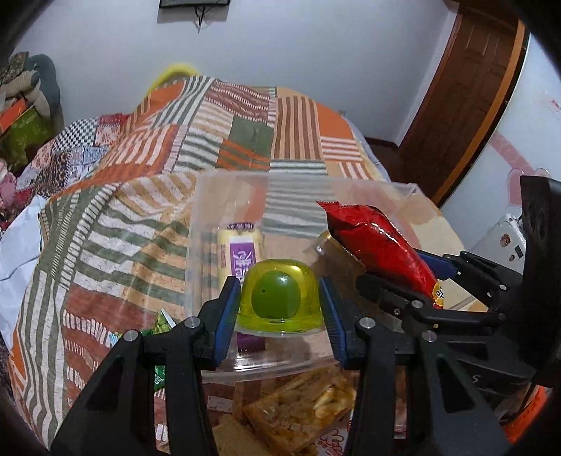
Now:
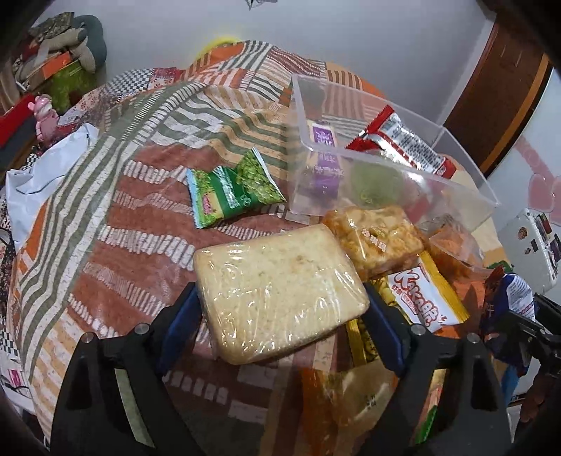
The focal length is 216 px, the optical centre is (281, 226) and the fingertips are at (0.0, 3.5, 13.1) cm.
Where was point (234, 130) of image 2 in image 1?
[146, 265]
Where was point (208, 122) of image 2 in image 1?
[122, 251]
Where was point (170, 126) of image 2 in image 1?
[88, 262]
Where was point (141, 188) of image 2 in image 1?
[82, 337]
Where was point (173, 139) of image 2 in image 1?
[94, 279]
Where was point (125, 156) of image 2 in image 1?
[58, 304]
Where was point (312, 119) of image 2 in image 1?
[232, 226]
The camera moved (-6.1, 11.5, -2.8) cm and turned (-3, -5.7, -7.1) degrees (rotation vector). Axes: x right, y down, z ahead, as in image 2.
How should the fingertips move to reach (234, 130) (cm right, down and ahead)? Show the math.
Match in image 1: (146, 265)
Lens distortion: too large to triangulate
Depth ≈ 21.4 cm
Right of the camera ≈ -5.1 cm
Down from the camera ≈ -10.4 cm
From the fingertips = (right, down, depth) − fingertips = (-5.1, -10.4, 21.4) − (0.0, 3.5, 13.1) = (-5.1, -13.9, 8.3) cm
Between the fingers? no
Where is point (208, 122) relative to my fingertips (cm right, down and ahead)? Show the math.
Match in image 1: (122, 251)
Lens distortion: too large to triangulate
Depth ≈ 21.4 cm
Right of the camera ≈ -8.2 cm
Down from the camera ≈ -11.8 cm
From the fingertips = (right, down, depth) − fingertips = (-8.2, -11.8, 21.4) − (0.0, 3.5, 13.1) = (-8.2, -15.3, 8.3) cm
Between the fingers? no
